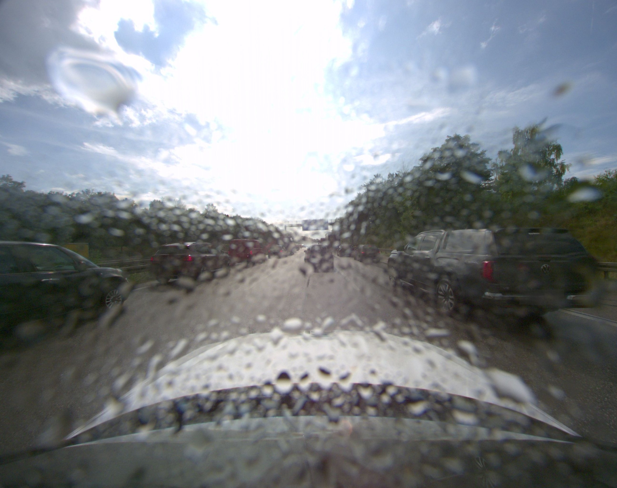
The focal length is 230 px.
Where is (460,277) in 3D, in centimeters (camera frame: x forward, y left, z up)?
(430, -275, -64)

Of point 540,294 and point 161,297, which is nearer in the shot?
point 540,294

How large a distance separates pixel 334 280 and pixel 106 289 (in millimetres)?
6892

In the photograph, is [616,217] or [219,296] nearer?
[219,296]

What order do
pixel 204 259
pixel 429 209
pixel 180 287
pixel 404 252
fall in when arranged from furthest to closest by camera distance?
1. pixel 429 209
2. pixel 204 259
3. pixel 180 287
4. pixel 404 252

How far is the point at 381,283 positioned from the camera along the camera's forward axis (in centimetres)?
851

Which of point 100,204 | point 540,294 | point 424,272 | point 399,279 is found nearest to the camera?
point 540,294

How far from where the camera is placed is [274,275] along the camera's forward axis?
1131cm

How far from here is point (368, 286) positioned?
812cm

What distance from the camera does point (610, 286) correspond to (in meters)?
7.31

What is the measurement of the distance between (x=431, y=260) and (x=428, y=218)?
29023 mm

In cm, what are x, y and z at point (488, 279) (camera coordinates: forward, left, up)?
(370, -282, -58)

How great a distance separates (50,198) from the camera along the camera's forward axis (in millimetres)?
51348

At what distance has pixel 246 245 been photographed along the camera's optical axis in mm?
16726

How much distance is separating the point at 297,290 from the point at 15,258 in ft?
19.1

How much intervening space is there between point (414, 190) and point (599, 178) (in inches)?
909

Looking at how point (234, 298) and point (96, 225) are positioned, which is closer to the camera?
point (234, 298)

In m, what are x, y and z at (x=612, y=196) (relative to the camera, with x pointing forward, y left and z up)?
(15.23, -19.79, 2.98)

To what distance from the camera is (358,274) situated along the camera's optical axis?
11.2 meters

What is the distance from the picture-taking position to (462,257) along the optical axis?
14.0ft

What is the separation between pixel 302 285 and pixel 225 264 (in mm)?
5607

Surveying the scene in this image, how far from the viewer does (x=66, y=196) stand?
5413 cm

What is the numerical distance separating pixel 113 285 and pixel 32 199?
68.1 meters
